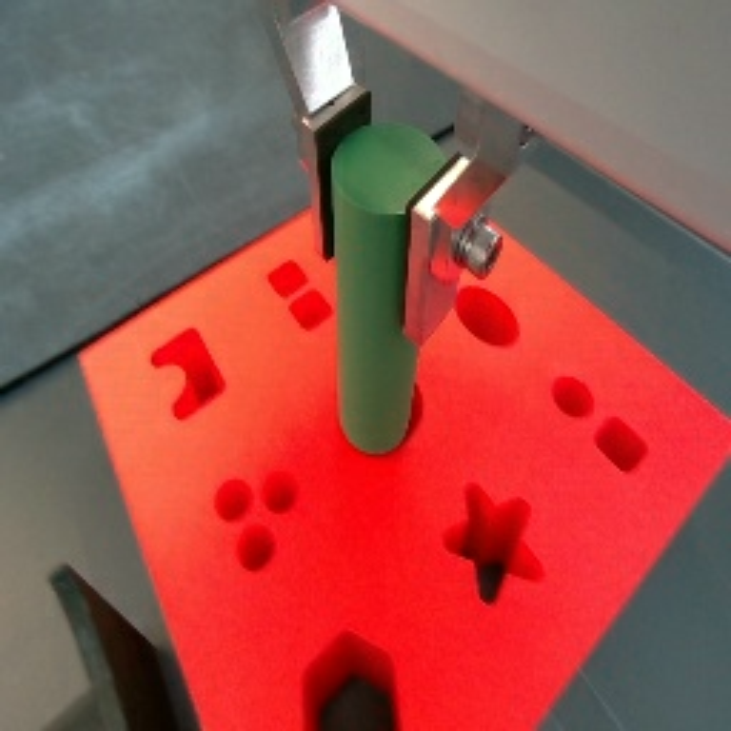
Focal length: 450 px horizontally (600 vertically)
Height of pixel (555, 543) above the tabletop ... 1.9 inches.
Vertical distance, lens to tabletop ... 8.5 inches.
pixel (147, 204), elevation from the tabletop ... 1.5 inches.
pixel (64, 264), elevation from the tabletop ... 1.2 inches.
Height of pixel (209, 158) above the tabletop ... 1.7 inches.
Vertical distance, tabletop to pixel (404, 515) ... 1.9 inches.
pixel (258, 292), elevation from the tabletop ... 1.9 inches.
